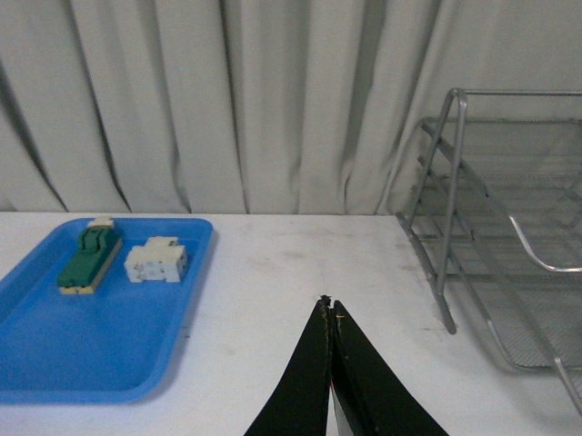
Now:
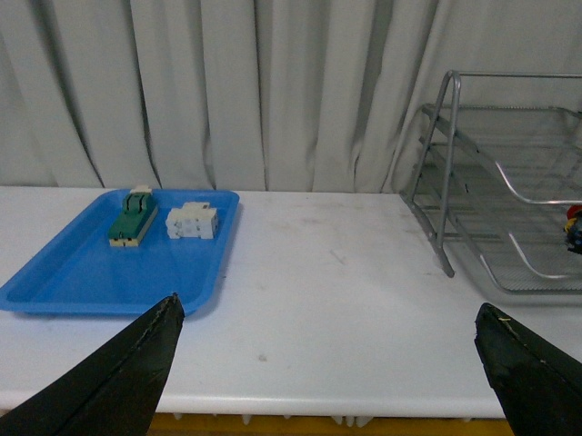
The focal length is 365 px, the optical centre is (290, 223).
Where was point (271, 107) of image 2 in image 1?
[246, 125]
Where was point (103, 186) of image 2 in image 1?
[66, 210]
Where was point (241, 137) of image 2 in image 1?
[214, 158]
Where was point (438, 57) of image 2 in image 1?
[441, 66]
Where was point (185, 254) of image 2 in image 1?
[145, 304]
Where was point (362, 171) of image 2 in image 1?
[353, 192]
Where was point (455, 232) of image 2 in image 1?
[457, 274]
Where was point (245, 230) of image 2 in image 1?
[219, 268]
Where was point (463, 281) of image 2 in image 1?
[466, 337]
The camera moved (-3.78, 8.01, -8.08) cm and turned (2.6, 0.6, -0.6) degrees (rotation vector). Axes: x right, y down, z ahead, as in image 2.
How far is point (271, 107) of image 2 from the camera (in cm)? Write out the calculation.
Same point in image 1: (246, 125)
Lens distortion: small
Without the rotation = (246, 125) rotated by (-2.6, -0.6, 0.6) degrees = (244, 142)
Shift in y = 142 − 107 = 35 px
Pixels from centre = 142 − 223 = -81 px
Depth = (focal length × move down − pixels from centre × move ahead) ÷ shift = (365 × 8.01 − (-81) × (-8.08)) ÷ 35 = (2923.65 − 654.48) ÷ 35 = 2269.17 ÷ 35 = 64.8 cm
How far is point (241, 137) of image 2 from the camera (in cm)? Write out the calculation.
Same point in image 1: (214, 158)
Lens distortion: small
Without the rotation = (214, 158) rotated by (-2.6, -0.6, 0.6) degrees = (211, 174)
Shift in y = 174 − 137 = 37 px
Pixels from centre = 174 − 223 = -49 px
Depth = (focal length × move down − pixels from centre × move ahead) ÷ shift = (365 × 8.01 − (-49) × (-8.08)) ÷ 37 = (2923.65 − 395.92) ÷ 37 = 2527.73 ÷ 37 = 68.3 cm
